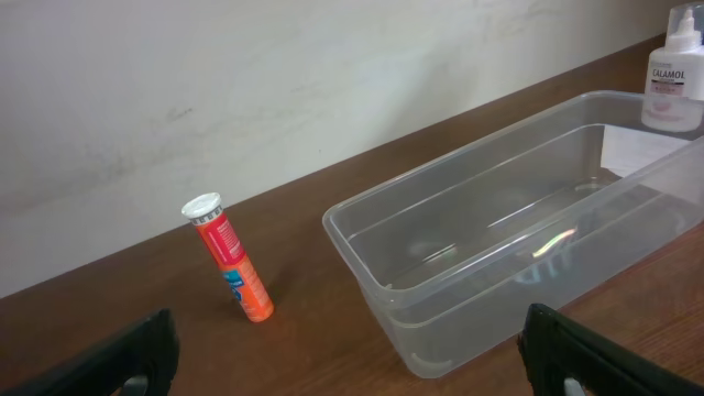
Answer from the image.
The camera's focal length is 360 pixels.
[request] How far does the surface at x=680, y=215 lie from the point of view of this shot? No need to be exact.
[reply] approx. 29 cm
[request] What's the distance from my viewpoint to the surface at x=383, y=48? No need to be exact.
[reply] approx. 59 cm
[request] The surface at x=289, y=208 vs the surface at x=617, y=337, which is nearer the lens?
[reply] the surface at x=617, y=337
